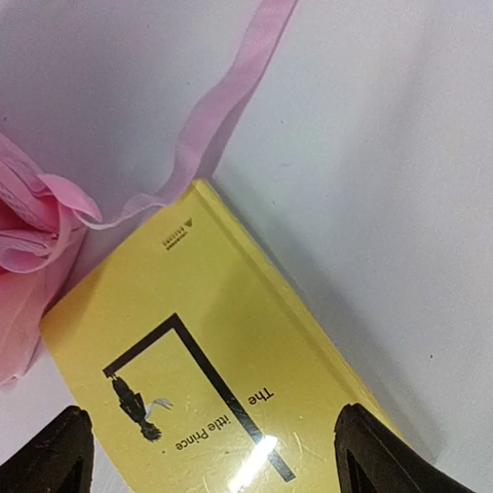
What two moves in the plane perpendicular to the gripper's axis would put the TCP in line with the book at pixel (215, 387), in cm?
Go 0.3 centimetres left and 5.3 centimetres down.
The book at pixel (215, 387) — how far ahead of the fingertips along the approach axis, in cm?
Around 6.0 centimetres forward.
